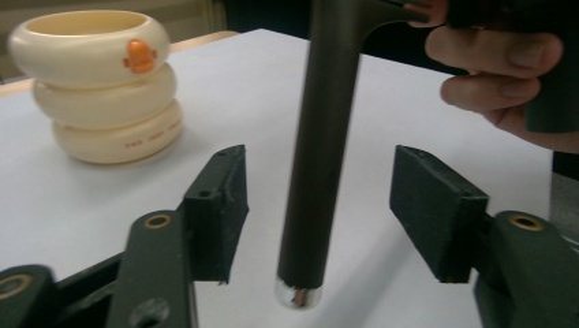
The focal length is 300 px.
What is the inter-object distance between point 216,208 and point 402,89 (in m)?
0.374

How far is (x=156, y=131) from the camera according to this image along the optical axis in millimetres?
240

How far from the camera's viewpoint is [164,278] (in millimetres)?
54

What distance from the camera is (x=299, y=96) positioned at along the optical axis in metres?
0.362

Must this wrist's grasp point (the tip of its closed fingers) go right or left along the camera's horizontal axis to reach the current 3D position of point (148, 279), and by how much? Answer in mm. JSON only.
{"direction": "left", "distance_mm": 35}

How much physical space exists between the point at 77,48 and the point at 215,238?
0.183 meters

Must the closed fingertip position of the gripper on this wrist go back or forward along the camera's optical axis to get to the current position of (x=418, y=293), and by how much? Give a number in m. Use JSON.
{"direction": "forward", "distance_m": 0.054}

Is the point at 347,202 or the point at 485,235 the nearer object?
the point at 485,235

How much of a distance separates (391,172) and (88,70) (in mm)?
235

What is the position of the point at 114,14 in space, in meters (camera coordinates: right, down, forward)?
(-0.147, -0.126, 0.247)

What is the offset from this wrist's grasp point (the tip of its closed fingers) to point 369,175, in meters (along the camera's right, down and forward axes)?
(0.057, 0.002, 0.135)

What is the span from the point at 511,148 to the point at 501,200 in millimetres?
89

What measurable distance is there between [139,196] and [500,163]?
0.308 m

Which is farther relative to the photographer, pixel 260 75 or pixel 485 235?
pixel 260 75

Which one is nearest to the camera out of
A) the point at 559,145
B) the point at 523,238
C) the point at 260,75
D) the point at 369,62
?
the point at 523,238

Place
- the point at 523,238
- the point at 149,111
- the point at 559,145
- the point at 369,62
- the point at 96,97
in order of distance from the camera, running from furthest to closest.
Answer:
the point at 369,62, the point at 149,111, the point at 96,97, the point at 559,145, the point at 523,238

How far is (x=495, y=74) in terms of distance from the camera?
15.1 centimetres

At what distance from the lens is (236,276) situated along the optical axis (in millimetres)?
171

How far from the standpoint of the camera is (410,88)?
392 millimetres

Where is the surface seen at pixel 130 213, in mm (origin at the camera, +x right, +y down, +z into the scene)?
(-110, 34, 204)

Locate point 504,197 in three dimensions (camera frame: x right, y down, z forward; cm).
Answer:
(17.0, 2.6, 23.3)

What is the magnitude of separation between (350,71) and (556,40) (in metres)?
0.094

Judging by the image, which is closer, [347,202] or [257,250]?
[257,250]

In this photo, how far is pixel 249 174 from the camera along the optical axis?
9.58 inches

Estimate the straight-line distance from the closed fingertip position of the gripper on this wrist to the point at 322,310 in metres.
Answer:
0.084

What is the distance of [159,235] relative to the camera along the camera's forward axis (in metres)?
0.065

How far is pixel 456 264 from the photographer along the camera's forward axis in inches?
2.98
